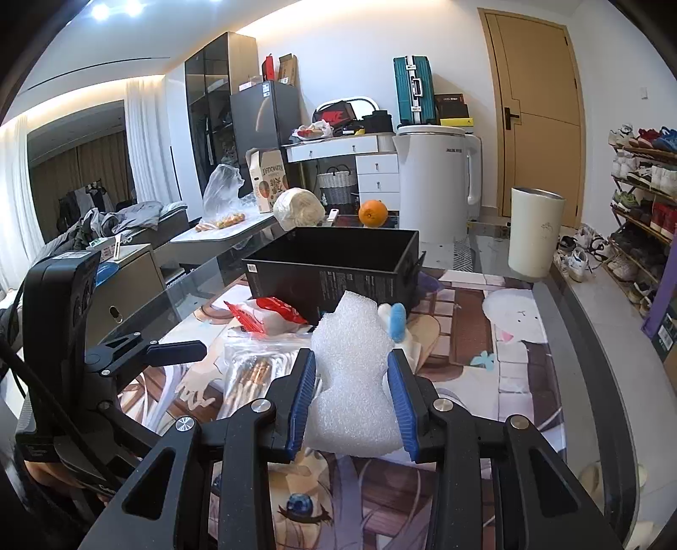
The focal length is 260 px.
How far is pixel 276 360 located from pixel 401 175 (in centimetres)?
41.6

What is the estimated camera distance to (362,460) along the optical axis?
0.147 m

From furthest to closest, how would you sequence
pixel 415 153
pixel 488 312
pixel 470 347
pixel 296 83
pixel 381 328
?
pixel 296 83 > pixel 415 153 > pixel 488 312 > pixel 470 347 > pixel 381 328

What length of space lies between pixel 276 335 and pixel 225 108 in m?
3.012

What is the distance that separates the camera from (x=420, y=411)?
76 millimetres

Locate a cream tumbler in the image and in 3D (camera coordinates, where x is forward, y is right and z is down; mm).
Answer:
[535, 232], at (276, 246, -80)

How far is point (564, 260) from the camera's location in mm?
1170

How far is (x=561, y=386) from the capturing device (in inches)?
6.41

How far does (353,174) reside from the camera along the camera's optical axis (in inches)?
80.61

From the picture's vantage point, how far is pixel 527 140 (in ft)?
5.286

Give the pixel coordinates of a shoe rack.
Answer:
[645,187]

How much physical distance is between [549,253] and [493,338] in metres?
0.175

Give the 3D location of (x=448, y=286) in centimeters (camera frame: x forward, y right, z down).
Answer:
(32.5, 12.8, -0.9)

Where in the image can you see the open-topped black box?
(334, 262)

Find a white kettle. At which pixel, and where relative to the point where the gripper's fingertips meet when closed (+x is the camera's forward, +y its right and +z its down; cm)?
(436, 186), offset (29.0, 15.1, -22.7)

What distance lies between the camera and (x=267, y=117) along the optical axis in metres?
1.861

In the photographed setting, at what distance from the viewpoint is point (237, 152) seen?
215.2 cm

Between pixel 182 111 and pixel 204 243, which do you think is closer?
pixel 204 243

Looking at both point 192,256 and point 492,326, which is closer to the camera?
point 492,326

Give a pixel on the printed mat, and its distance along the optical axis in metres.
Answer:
[507, 364], 0.200 metres

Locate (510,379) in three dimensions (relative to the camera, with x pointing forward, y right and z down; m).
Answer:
(0.185, 0.138, 0.075)

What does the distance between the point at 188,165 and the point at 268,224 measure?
2.425m
